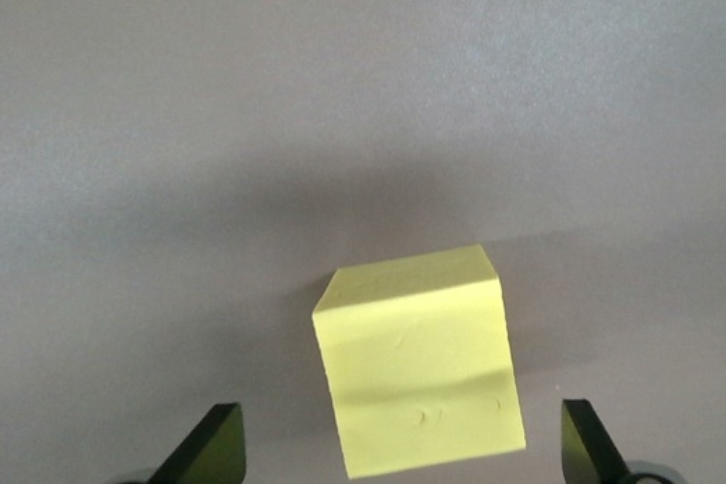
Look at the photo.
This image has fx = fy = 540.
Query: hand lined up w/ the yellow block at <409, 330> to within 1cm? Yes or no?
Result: no
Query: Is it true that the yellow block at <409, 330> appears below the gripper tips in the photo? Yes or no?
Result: no
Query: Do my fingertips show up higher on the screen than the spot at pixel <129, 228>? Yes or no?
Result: no
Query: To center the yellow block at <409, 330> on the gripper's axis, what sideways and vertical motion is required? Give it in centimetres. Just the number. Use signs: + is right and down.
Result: [0.2, -2.1]
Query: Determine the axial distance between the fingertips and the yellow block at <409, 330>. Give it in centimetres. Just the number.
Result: 1.4
